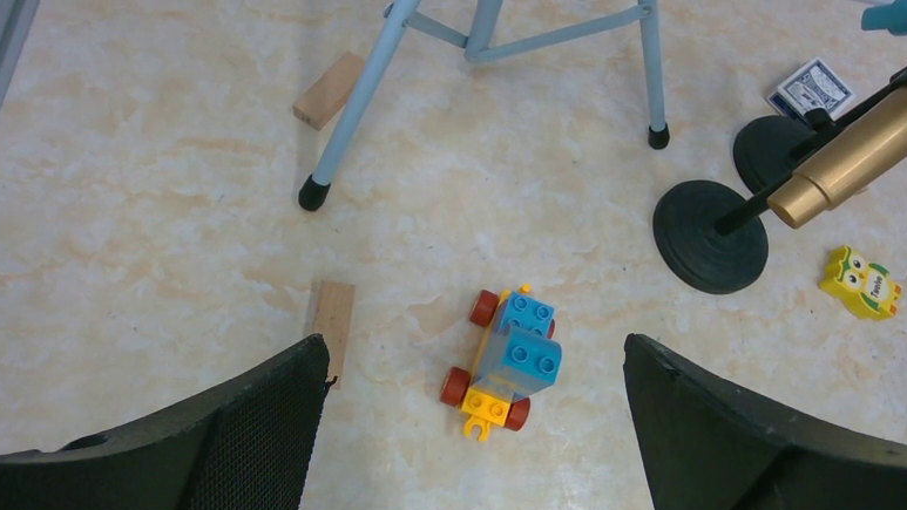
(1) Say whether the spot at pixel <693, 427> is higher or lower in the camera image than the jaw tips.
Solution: The spot at pixel <693, 427> is lower in the camera image.
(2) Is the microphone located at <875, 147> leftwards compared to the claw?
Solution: no
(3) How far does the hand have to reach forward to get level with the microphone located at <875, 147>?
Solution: Close to 14.9 cm.
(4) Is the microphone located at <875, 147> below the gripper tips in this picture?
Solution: No.
